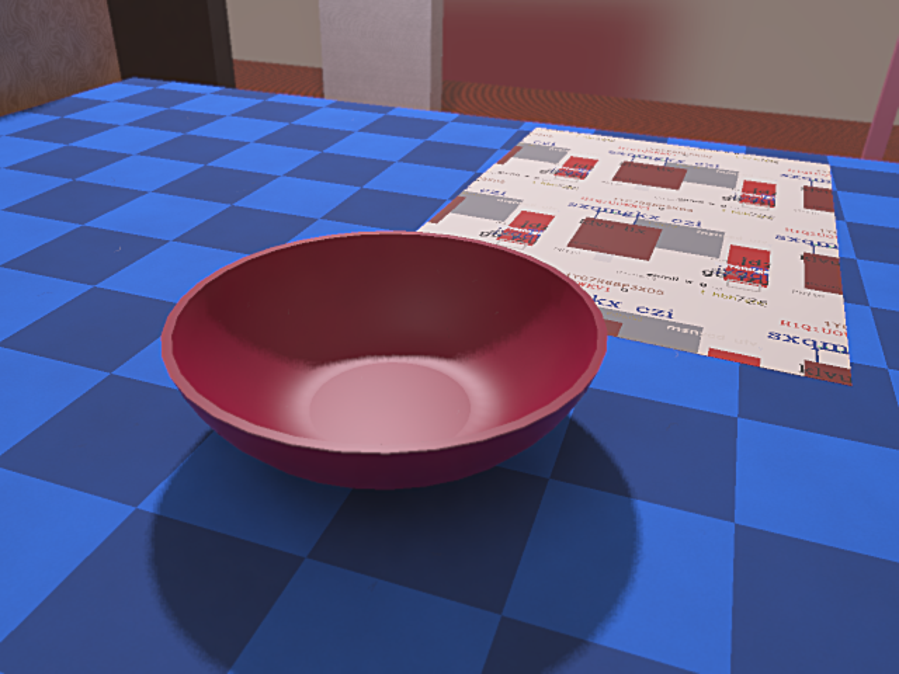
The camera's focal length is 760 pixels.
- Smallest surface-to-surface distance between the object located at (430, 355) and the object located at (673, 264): 3.3cm
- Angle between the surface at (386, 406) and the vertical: 90°
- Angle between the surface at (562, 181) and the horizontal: 0°
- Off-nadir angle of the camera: 60°
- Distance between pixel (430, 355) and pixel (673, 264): 15.3cm
